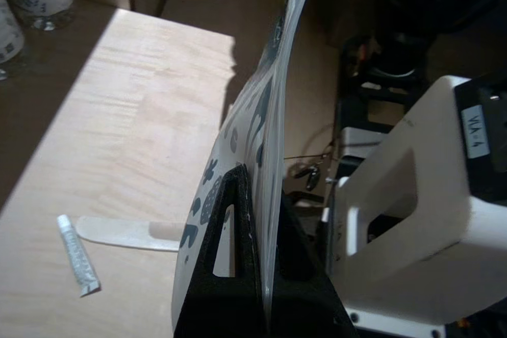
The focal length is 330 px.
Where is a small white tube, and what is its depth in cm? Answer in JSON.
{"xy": [77, 256], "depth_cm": 27.1}
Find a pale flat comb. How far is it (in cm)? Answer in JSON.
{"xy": [122, 233], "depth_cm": 29.2}
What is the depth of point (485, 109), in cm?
21.2
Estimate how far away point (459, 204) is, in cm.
20.4
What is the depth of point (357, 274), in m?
0.34
